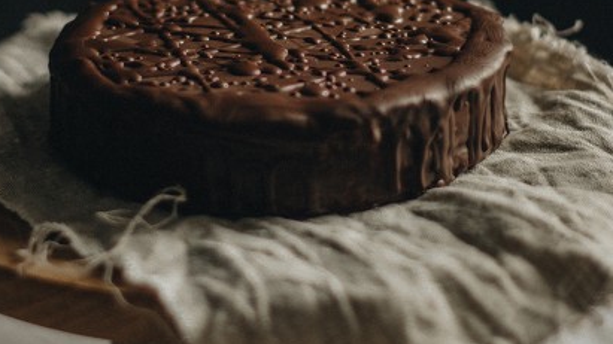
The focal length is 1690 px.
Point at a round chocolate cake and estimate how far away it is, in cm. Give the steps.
Pixel: (278, 88)
Opposite edges: (54, 97), (501, 84)
Span in the image = sqrt((501 - 54)^2 + (97 - 84)^2) = 447 px
Actual span: about 19.5 cm
Depth = focal length * actual span / span in the image = 1690 * 19.5 / 447 = 73.7 cm
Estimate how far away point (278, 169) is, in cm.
70.5
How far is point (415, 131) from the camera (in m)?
0.72
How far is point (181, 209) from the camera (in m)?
0.72
